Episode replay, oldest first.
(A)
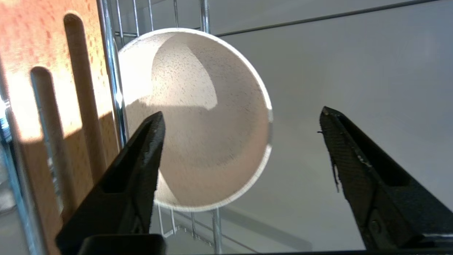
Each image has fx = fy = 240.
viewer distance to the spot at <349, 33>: 0.20 m
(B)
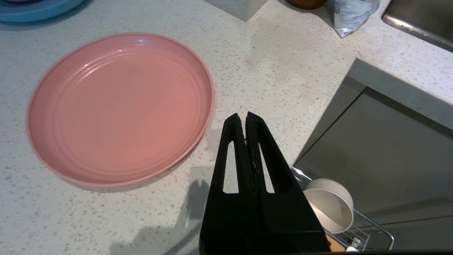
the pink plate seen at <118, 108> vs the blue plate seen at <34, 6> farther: The blue plate
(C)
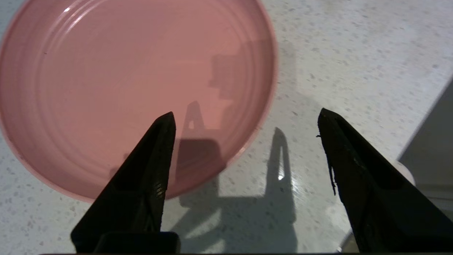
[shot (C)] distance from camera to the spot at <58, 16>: 0.20 m
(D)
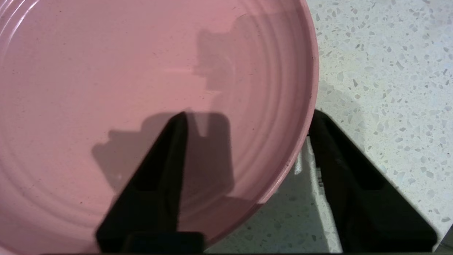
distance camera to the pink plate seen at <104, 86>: 0.14 m
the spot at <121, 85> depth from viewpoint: 0.14 m
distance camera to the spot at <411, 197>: 0.13 m
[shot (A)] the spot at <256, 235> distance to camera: 0.31 m
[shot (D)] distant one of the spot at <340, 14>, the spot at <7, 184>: The spot at <340, 14>
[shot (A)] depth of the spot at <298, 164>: 0.25 m
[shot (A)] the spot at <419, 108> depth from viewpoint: 0.18 m
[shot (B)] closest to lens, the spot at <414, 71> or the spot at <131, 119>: The spot at <131, 119>
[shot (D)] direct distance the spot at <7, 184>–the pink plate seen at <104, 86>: 0.07 m
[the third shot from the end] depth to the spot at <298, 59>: 0.34 m
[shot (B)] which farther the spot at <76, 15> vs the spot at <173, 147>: The spot at <76, 15>
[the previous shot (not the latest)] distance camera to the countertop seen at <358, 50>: 0.20 m
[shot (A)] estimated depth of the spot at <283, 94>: 0.24 m
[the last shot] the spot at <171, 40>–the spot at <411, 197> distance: 0.17 m
